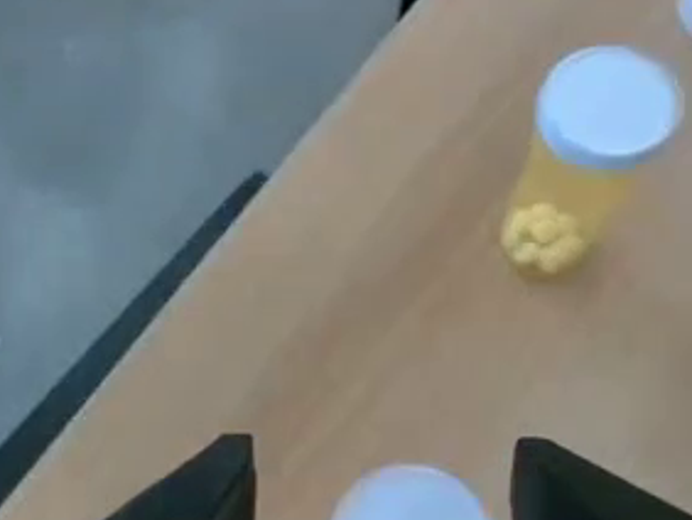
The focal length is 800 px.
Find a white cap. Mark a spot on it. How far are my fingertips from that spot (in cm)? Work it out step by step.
Where the fingertips would meet: pixel (400, 476), depth ≈ 11.0 cm
White cap: pixel (607, 114), depth ≈ 15.6 cm
Forward = object depth - fingertip depth = 15.6 - 11.0 = 4.6 cm
Right of the fingertips ≈ 4.5 cm
Down from the fingertips ≈ -6.3 cm
Distance = √(forward² + right² + down²) = √(4.6² + 4.5² + (-6.3)²) = 9.0 cm
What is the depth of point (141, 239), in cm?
132.6
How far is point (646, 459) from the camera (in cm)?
19.1
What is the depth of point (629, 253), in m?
0.209
